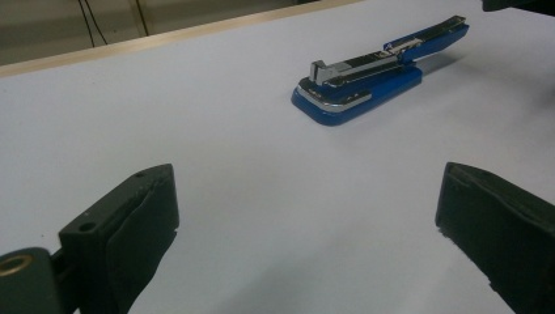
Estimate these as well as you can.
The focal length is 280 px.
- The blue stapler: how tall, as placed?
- Approx. 3.7 centimetres
